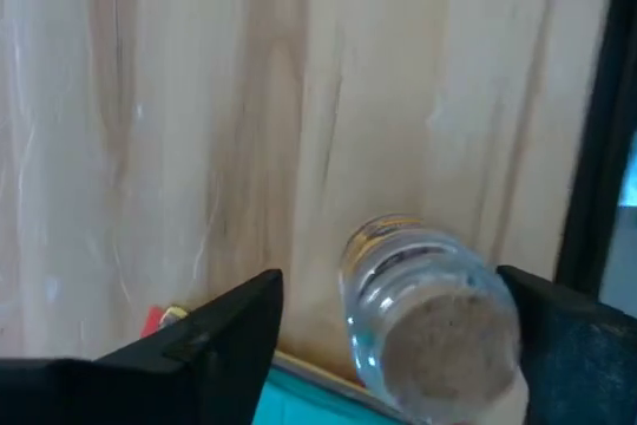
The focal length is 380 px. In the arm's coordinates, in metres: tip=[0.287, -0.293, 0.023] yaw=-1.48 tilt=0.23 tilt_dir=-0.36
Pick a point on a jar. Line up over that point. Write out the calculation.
Jar: pixel (435, 319)
Going straight down, the gripper lands at: (384, 282)
Error right in the picture ≈ 0.006 m
Error up in the picture ≈ 0.000 m
Picture right, in the arm's axes = (cos(yaw), sin(yaw)) = (cos(-1.48), sin(-1.48)) = (0.091, -0.996)
Picture up, in the arm's axes = (-sin(yaw), cos(yaw)) = (0.996, 0.091)
Move = error right · picture right + error up · picture up = 0.006 · (0.091, -0.996) + 0.000 · (0.996, 0.091) = (0.001, -0.006) m
New position = tip + move = (0.287, -0.293) + (0.001, -0.006) = (0.288, -0.299) m
Distance to move = √(0.001² + (-0.006)²) = 0.006 m
Lined up to begin with (within 0.02 m)? 0.006 < 0.02, so yes
